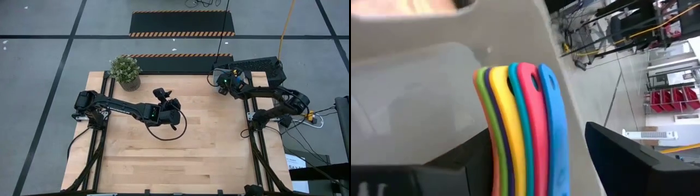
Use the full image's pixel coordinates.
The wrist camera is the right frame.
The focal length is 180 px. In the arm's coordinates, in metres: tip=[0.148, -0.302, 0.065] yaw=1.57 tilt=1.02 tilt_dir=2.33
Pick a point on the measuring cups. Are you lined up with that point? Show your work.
Measuring cups: at (523, 130)
Where the gripper would land if lowered straight down: (483, 132)
Offset right in the image ≈ -0.037 m, ignoring height (the point only appears right of the landing spot because of the viewpoint)
Offset up in the image ≈ -0.004 m
Image right, in the arm's axes = (cos(yaw), sin(yaw)) = (cos(1.57), sin(1.57)) = (0.001, 1.000)
Image up, in the arm's axes = (-sin(yaw), cos(yaw)) = (-1.000, 0.001)
Move = offset right × image right + offset up × image up = -0.037 × (0.001, 1.000) + (-0.004) × (-1.000, 0.001) = (0.004, -0.037) m
New position = tip + move = (0.148, -0.302) + (0.004, -0.037) = (0.152, -0.339) m
Length of the move = √(0.004² + (-0.037)²) = 0.037 m
Lined up (within 0.02 m)? 0.037 ≥ 0.02, so no
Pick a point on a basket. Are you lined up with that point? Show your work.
Basket: at (416, 86)
Where the gripper would land if lowered straight down: (483, 132)
Offset right in the image ≈ -0.054 m
Offset up in the image ≈ 0.028 m
Image right, in the arm's axes = (cos(yaw), sin(yaw)) = (cos(1.57), sin(1.57)) = (0.001, 1.000)
Image up, in the arm's axes = (-sin(yaw), cos(yaw)) = (-1.000, 0.001)
Move = offset right × image right + offset up × image up = -0.054 × (0.001, 1.000) + 0.028 × (-1.000, 0.001) = (-0.028, -0.054) m
New position = tip + move = (0.148, -0.302) + (-0.028, -0.054) = (0.120, -0.356) m
Length of the move = √((-0.028)² + (-0.054)²) = 0.061 m
Lined up (within 0.02 m)? 0.061 ≥ 0.02, so no
